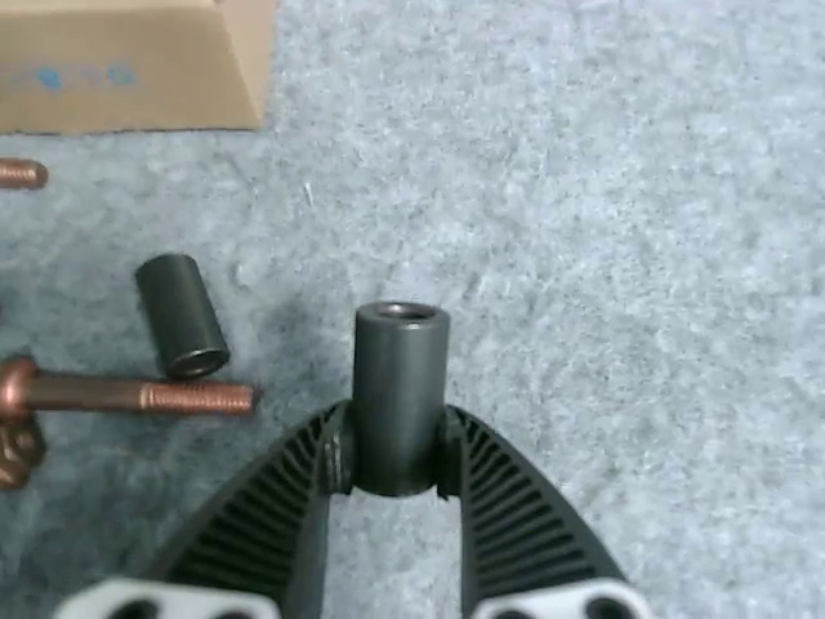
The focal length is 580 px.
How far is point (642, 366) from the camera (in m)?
0.173
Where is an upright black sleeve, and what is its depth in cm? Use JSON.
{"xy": [401, 379], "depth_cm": 11.3}
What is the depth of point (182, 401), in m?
0.163
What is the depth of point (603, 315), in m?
0.180
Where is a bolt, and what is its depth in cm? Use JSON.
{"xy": [135, 393], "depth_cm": 16.4}
